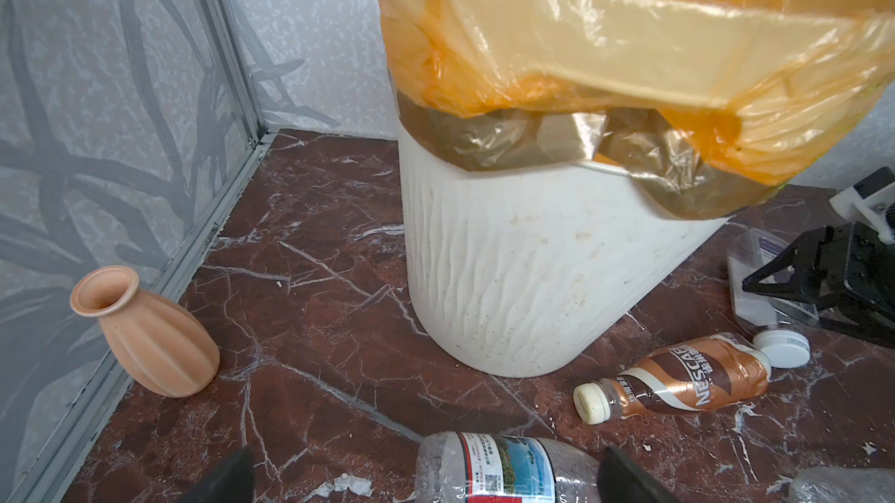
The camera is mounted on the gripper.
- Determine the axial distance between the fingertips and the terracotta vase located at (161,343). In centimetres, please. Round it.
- 15 centimetres
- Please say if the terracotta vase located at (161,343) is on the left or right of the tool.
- Left
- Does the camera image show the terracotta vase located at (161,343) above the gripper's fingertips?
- Yes
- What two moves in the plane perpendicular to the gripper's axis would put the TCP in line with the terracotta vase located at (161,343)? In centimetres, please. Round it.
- 20 centimetres left, then 7 centimetres down
